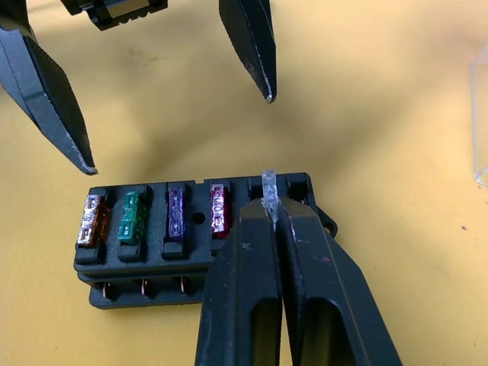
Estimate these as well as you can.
Prompt: Suppose two grippers wait at opposite side edges of the image. Which one, right or left, has the longer reach to the green fuse at (131, 228)?
[A] left
[B] right
Response: [B] right

Prompt: Compared with panning left, does panning the camera right carry more or less chance of the green fuse at (131, 228) blocking the middle of the view?
[A] more
[B] less
Response: [B] less

